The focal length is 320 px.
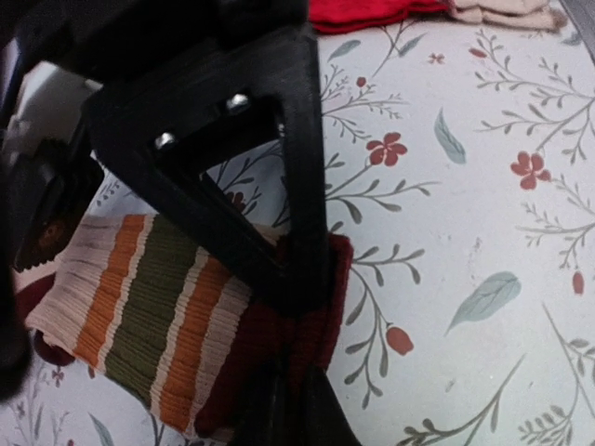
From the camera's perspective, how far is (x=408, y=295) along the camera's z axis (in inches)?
3.99

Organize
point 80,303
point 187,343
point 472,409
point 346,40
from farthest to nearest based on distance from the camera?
1. point 346,40
2. point 80,303
3. point 187,343
4. point 472,409

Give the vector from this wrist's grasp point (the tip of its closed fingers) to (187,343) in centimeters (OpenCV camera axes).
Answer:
(-4.1, -0.5, 1.6)

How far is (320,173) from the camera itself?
81 mm

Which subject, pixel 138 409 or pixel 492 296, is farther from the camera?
pixel 138 409

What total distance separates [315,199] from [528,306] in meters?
0.081

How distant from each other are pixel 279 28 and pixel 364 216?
0.250 ft

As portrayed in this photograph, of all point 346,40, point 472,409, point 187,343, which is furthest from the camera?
point 346,40

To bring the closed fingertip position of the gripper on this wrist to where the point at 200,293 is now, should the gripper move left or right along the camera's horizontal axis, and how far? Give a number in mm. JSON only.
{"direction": "left", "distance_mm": 37}

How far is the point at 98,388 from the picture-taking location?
12.3 cm

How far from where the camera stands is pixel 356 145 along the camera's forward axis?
0.136 meters

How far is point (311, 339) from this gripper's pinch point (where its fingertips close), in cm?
1.4

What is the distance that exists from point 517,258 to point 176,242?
0.137 meters

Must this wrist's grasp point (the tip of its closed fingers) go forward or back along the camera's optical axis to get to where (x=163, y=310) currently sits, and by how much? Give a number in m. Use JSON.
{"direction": "forward", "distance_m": 0.026}

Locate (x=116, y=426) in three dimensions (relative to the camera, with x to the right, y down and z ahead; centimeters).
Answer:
(-8.4, 9.8, 11.1)

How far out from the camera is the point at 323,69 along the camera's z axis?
16.8cm

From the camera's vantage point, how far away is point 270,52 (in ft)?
0.223

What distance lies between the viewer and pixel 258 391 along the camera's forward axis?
0.248ft

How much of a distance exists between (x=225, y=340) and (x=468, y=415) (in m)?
0.087

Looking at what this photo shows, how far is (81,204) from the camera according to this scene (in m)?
0.106

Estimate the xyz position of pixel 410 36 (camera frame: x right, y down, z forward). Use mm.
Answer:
(69, -109, 160)

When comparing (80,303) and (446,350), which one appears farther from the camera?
(80,303)

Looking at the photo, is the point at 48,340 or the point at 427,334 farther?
the point at 48,340

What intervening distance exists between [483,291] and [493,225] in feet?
0.083

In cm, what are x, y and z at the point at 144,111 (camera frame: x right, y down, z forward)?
(-3.8, -2.7, 7.1)

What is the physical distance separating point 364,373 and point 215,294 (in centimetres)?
6.2

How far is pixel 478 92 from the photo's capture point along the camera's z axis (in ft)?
0.419
